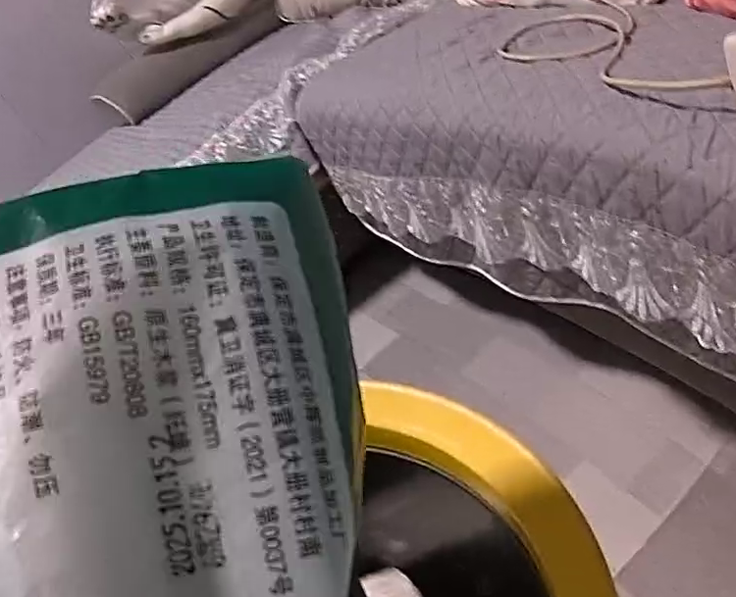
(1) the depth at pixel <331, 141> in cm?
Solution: 98.5
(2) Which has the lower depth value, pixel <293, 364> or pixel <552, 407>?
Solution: pixel <293, 364>
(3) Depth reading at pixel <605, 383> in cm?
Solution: 84.8
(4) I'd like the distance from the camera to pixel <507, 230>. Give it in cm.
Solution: 73.5
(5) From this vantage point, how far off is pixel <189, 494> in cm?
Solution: 7.9
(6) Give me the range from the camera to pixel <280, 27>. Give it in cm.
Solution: 169.2
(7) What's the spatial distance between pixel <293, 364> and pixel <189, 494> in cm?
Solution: 2.6
